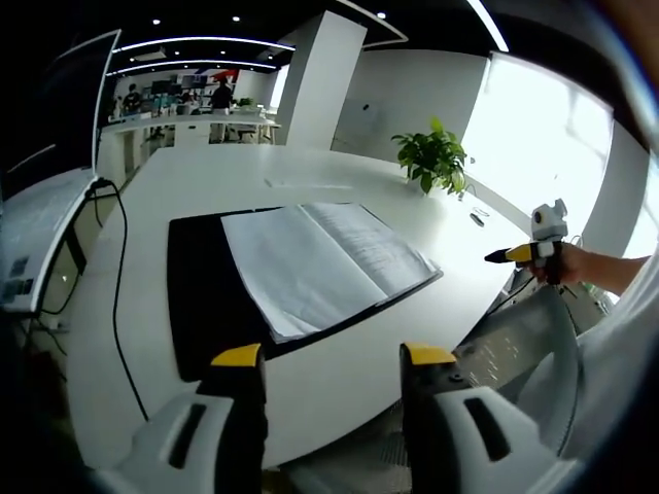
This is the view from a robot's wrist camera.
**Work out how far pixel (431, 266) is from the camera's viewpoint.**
42.0 centimetres.

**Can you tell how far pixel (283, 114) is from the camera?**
260.4 centimetres.

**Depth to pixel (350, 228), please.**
45.5 centimetres.

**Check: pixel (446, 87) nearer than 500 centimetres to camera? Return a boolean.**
True

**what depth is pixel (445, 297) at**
36.5 centimetres.

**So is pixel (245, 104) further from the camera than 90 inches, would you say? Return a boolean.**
True

